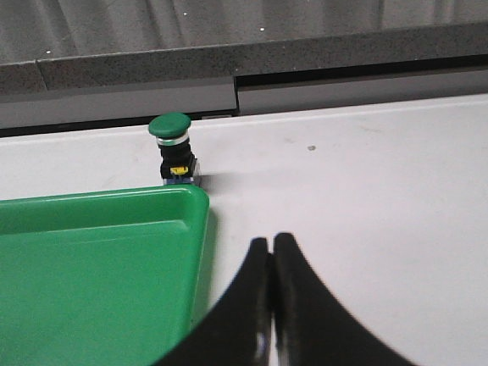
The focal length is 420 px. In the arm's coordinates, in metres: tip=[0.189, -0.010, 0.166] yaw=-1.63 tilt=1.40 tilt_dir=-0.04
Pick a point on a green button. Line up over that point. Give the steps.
Green button: pixel (174, 150)
Going straight down, the gripper lands: below the picture
Gap right in the picture: about -0.100 m
Gap up in the picture: about 0.244 m
Picture right, in the arm's axes = (cos(yaw), sin(yaw)) = (cos(-1.63), sin(-1.63)) = (-0.059, -0.998)
Picture up, in the arm's axes = (-sin(yaw), cos(yaw)) = (0.998, -0.059)
Move = gap right * picture right + gap up * picture up = -0.100 * (-0.059, -0.998) + 0.244 * (0.998, -0.059) = (0.249, 0.085) m
Target = tip + move = (0.189, -0.010) + (0.249, 0.085) = (0.438, 0.075) m
Length of the move = sqrt(0.249^2 + 0.085^2) = 0.263 m
Lined up before the move (within 0.02 m)? 0.263 >= 0.02, so no
